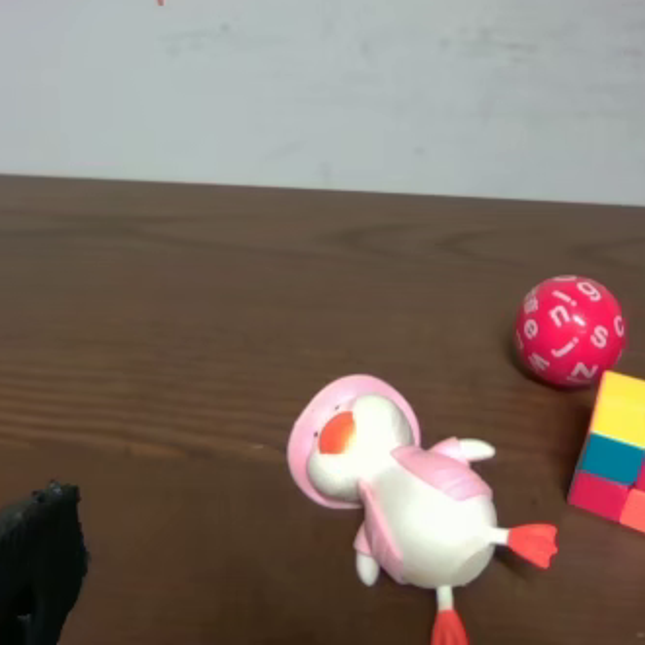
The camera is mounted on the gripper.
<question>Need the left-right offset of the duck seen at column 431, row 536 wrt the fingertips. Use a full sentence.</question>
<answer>Taken left-right from the claw, the duck seen at column 431, row 536 is located 2.1 centimeters right.</answer>
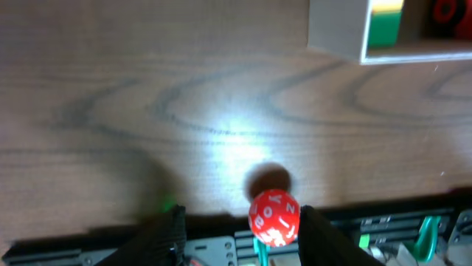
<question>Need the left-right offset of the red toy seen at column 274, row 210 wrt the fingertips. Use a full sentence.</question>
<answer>Taken left-right from the claw, the red toy seen at column 274, row 210 is located 4.1 centimeters right.</answer>
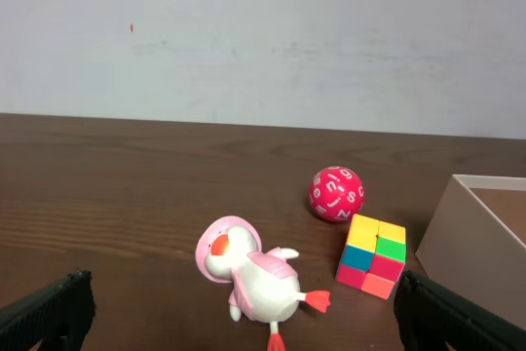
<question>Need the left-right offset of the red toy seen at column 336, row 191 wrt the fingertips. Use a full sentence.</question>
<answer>Taken left-right from the claw, the red toy seen at column 336, row 191 is located 10.5 centimeters right.</answer>
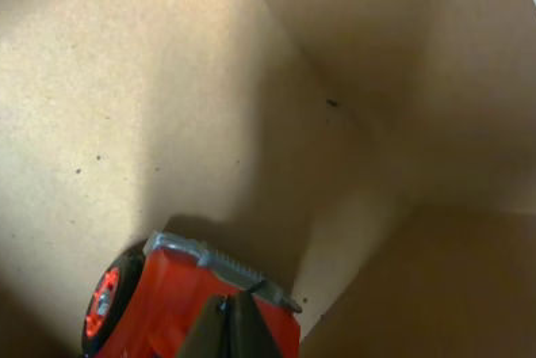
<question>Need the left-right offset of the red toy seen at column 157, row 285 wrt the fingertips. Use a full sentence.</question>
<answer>Taken left-right from the claw, the red toy seen at column 157, row 285 is located 2.0 centimeters left.</answer>
